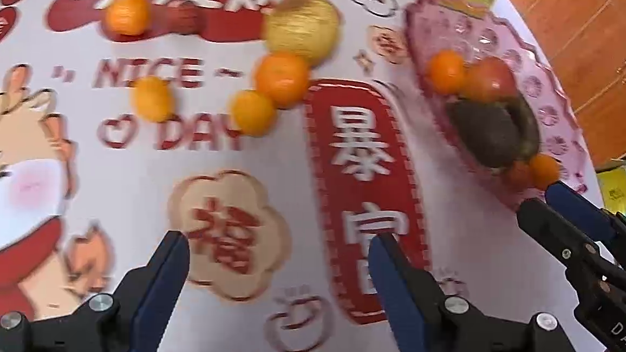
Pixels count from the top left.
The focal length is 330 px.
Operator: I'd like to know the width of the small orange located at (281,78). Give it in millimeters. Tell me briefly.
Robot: Something like 42 mm.
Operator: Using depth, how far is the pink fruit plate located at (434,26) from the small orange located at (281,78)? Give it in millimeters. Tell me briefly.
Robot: Close to 198 mm.
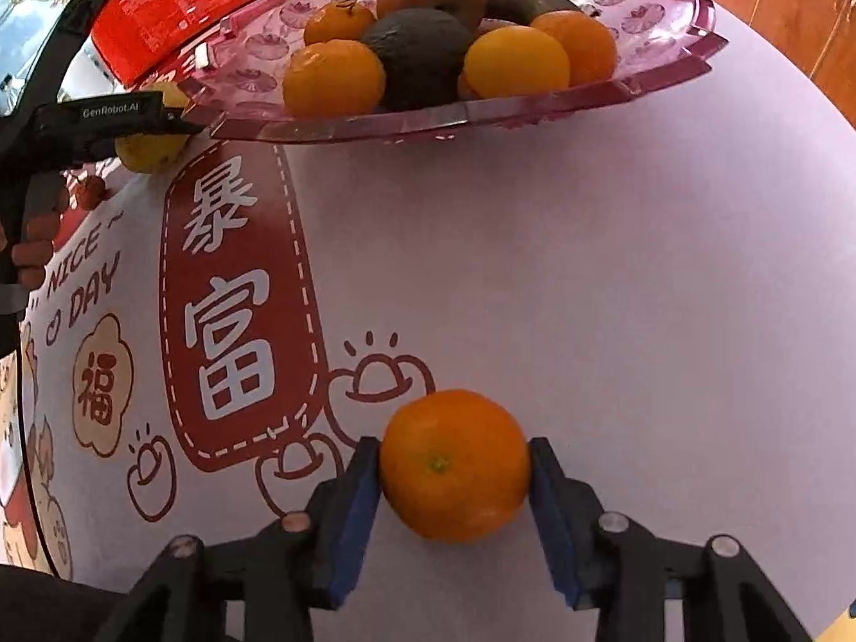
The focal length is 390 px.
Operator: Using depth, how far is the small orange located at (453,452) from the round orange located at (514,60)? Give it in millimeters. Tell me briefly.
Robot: Close to 118 mm.
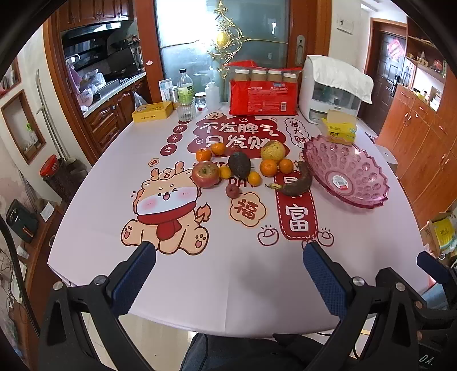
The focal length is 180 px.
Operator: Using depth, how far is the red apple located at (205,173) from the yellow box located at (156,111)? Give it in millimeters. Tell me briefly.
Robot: Close to 493 mm.
